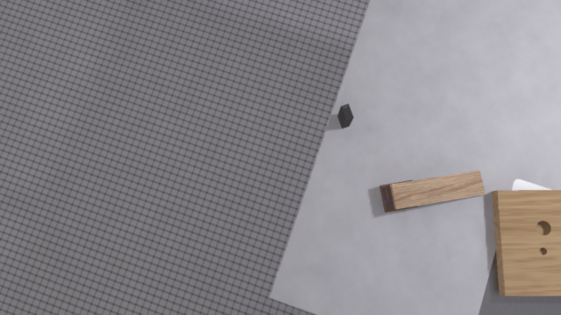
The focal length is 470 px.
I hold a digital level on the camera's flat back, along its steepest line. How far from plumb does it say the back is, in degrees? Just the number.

81

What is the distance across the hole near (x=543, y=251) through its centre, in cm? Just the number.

1.3

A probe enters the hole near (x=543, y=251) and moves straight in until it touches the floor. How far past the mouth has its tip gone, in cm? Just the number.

0.9

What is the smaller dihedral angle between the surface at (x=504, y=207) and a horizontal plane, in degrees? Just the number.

0

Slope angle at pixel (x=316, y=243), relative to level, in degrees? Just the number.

0

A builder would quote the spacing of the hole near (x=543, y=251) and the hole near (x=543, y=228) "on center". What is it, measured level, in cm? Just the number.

4.2

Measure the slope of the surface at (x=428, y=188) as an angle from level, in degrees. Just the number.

9

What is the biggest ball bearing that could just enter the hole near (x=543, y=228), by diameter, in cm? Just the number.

2.7

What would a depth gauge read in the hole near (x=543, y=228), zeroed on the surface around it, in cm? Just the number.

1.4

